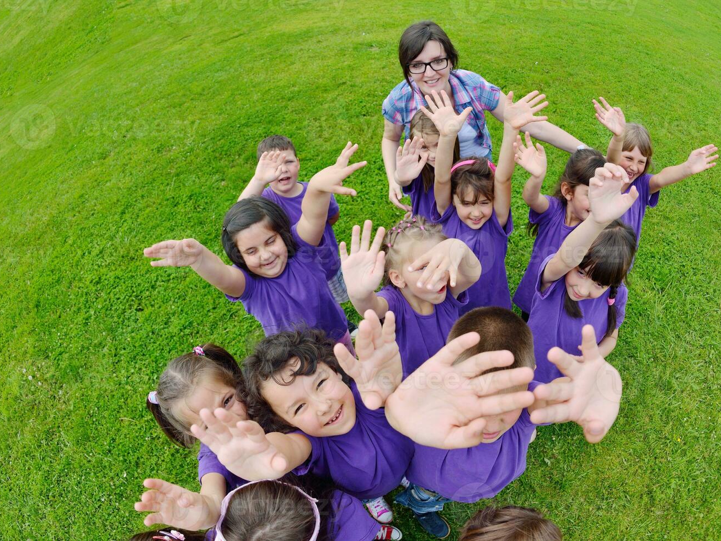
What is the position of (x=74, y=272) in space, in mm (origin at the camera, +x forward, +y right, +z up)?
(4936, -3300, -22)

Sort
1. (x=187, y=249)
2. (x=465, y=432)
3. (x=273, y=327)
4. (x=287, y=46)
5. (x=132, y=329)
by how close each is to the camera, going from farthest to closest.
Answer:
(x=287, y=46), (x=132, y=329), (x=273, y=327), (x=187, y=249), (x=465, y=432)

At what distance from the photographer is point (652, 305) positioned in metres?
4.00

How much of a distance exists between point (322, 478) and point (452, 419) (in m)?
0.89

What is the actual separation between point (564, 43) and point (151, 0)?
9.31m

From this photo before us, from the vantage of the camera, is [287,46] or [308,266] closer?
[308,266]

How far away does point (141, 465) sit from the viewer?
357 cm

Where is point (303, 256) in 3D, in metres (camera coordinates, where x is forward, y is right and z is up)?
(2.79, -0.37, 0.09)

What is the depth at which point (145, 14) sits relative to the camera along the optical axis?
975 centimetres

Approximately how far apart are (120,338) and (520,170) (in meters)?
4.92

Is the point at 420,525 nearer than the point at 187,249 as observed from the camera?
No

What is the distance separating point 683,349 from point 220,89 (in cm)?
709

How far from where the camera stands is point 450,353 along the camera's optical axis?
1.59 metres

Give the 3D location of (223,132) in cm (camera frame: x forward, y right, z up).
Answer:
(611, -196, 198)

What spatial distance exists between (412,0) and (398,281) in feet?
29.7

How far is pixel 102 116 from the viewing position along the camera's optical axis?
22.8ft

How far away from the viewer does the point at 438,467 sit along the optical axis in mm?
2061

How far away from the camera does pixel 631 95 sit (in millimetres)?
6431

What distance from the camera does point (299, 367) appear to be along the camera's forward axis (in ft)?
6.51

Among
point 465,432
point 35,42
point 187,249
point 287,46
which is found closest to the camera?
point 465,432

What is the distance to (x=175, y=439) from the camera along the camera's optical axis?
100 inches

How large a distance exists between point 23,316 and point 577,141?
5754mm

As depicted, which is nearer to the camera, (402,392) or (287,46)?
(402,392)
